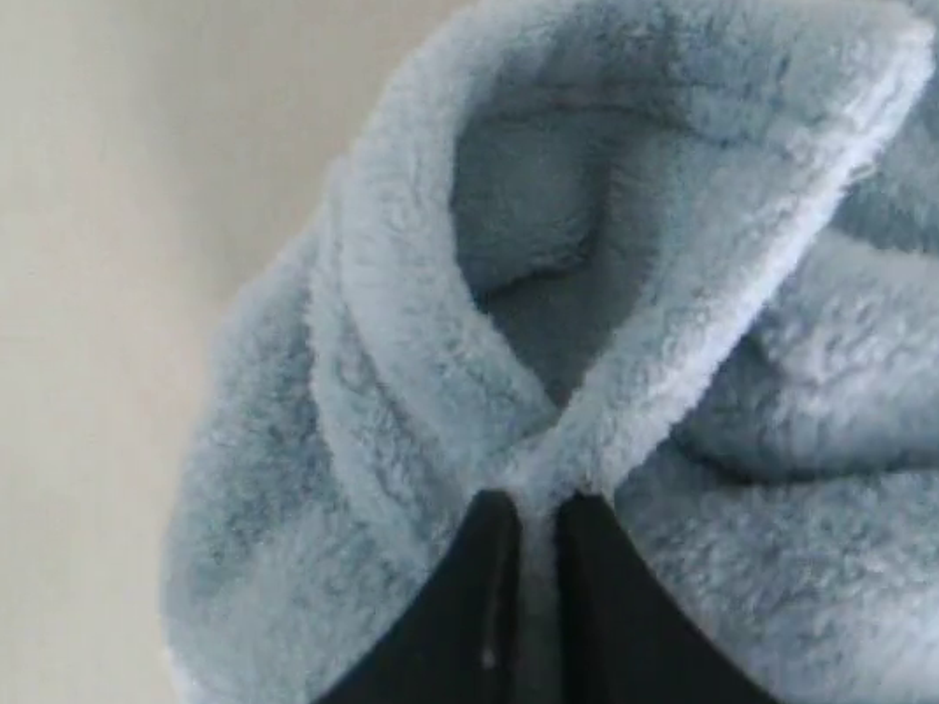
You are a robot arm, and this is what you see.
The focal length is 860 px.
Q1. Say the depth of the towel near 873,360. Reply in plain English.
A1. Depth: 12.6 centimeters.

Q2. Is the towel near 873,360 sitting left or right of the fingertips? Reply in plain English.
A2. For the towel near 873,360, it's right.

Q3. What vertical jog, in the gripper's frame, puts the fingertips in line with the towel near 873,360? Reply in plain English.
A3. 2.3 centimeters up relative to the gripper axis.

